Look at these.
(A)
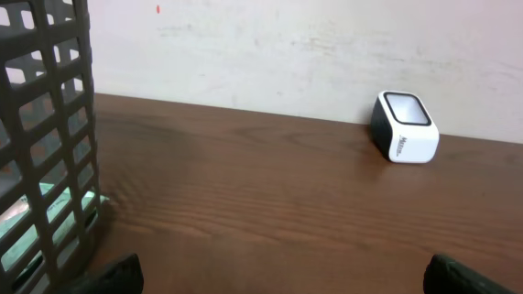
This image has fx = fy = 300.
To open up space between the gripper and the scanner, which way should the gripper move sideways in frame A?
left

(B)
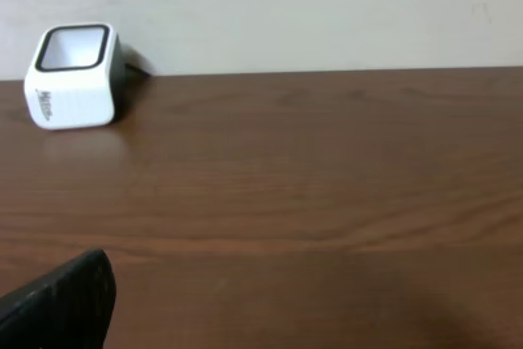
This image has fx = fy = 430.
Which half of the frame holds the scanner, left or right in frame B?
left

